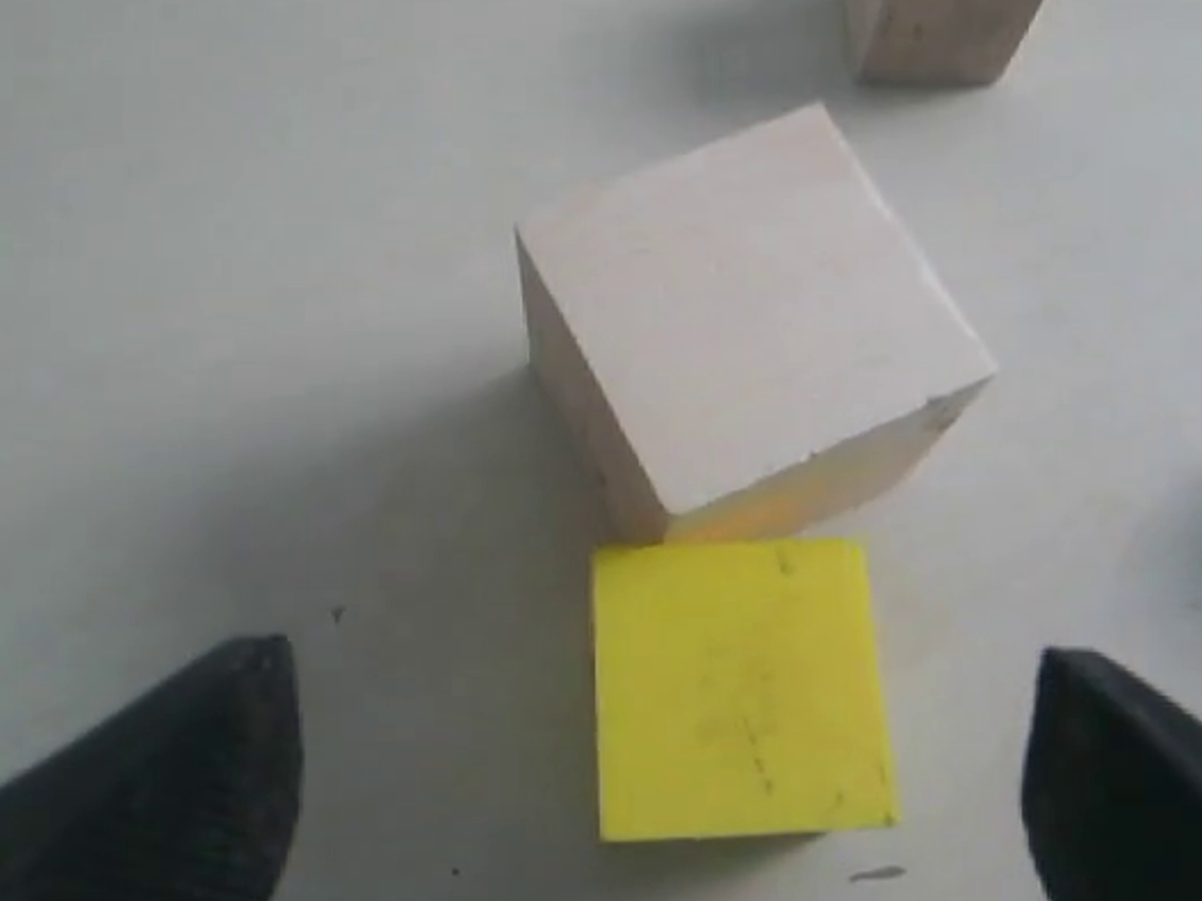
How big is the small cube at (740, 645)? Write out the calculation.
True size ≈ 5.8 cm
Edge pixels: (736, 544), (750, 834)
Size in the image = √((750 - 736)² + (834 - 544)²) = 290 px
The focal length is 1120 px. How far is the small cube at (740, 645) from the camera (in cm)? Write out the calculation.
Distance = focal length × true size / size in the image = 1120 × 5.8 / 290 = 22.4 cm
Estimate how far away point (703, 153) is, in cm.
26.0
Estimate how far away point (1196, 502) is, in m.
0.321
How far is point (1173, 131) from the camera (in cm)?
37.0
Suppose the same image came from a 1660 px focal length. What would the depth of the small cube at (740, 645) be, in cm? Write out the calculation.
Distance = focal length × true size / size in the image = 1660 × 5.8 / 290 = 33.2 cm
